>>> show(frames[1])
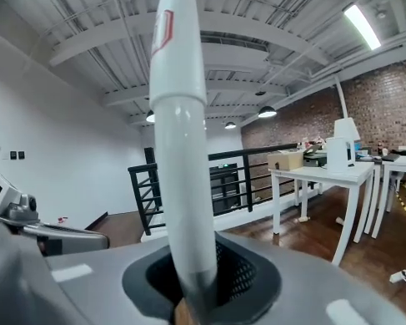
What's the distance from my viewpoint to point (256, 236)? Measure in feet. 4.0 feet
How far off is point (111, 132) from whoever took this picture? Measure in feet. 10.1 feet
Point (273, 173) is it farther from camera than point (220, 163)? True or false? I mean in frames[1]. False
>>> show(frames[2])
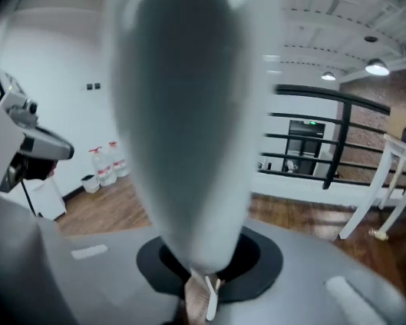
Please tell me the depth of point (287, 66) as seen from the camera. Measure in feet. 11.0 feet
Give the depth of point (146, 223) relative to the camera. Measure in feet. 2.9 feet
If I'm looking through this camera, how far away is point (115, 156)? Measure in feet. 5.0 feet
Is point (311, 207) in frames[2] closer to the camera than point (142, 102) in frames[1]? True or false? True
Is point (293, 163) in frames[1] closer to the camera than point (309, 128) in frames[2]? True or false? True
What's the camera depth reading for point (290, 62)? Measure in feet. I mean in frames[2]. 10.5 feet
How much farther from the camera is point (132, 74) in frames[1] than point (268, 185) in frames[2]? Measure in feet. 4.2 feet
